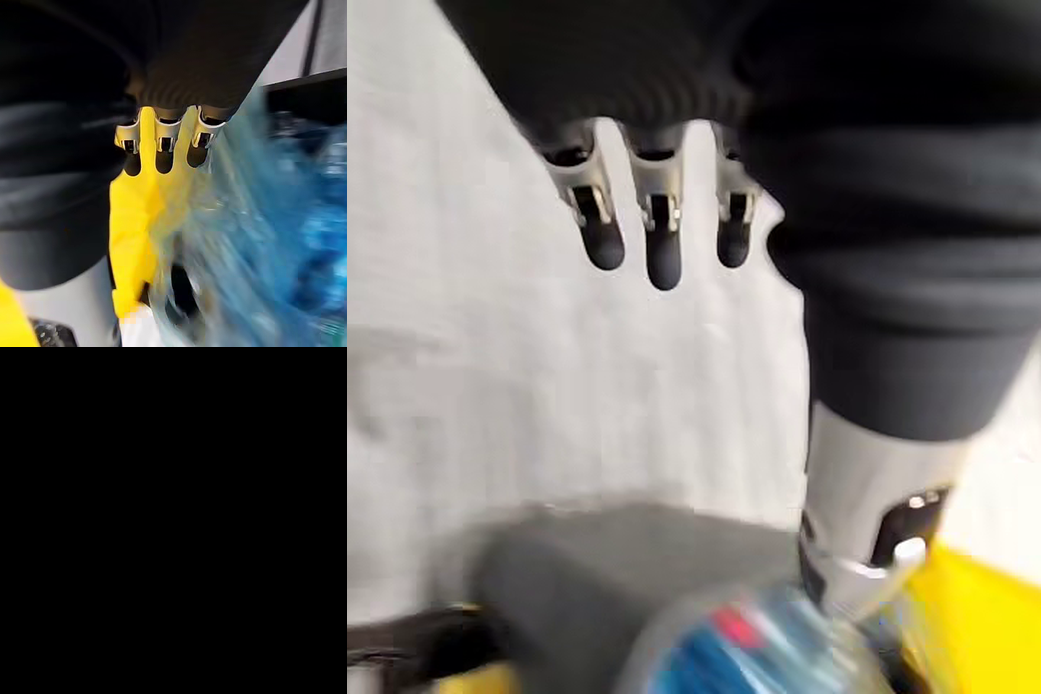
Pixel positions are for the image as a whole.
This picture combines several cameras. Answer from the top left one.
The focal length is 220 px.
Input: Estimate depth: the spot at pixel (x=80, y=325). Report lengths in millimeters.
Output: 63 mm.
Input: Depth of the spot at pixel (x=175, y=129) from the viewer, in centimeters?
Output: 13.9 cm.
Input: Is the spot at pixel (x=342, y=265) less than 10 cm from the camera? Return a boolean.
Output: False
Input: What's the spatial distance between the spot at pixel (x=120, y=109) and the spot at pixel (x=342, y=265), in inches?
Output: 11.5 in.
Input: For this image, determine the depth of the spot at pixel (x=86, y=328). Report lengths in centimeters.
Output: 6.5 cm.
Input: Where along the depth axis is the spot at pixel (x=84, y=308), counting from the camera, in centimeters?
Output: 6.3 cm.
